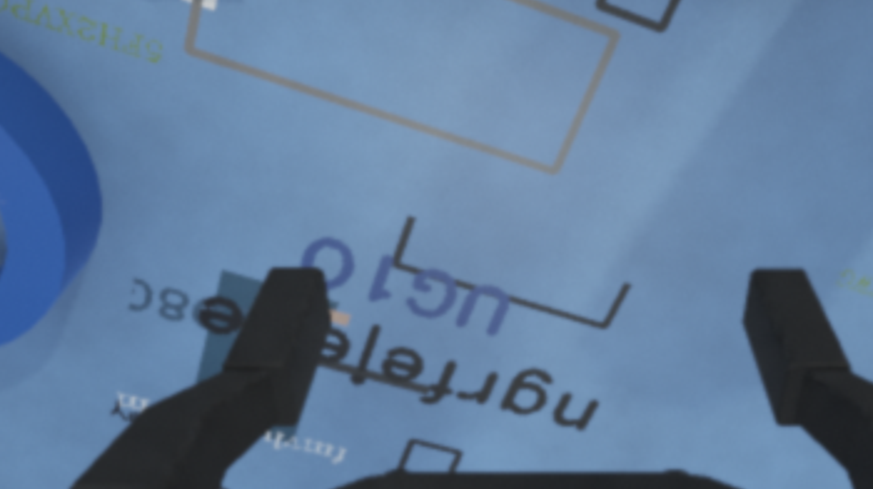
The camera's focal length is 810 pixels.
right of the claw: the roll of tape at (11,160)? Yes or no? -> no
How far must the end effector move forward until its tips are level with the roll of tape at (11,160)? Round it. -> 7 centimeters
